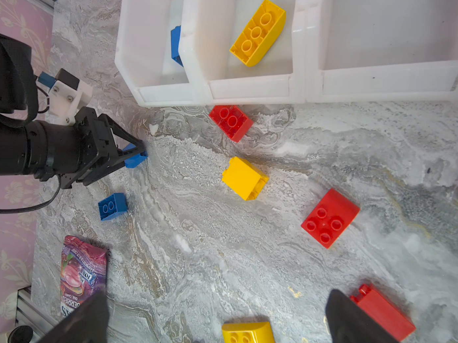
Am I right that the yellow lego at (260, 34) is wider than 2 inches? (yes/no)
no
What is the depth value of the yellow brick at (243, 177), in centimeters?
25.1 centimeters or so.
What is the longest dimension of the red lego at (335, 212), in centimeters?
About 4.8 centimeters, I think.
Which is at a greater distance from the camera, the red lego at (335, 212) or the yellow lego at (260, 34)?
The yellow lego sits farther back.
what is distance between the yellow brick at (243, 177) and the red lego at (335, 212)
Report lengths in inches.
Somewhere around 3.8 inches.
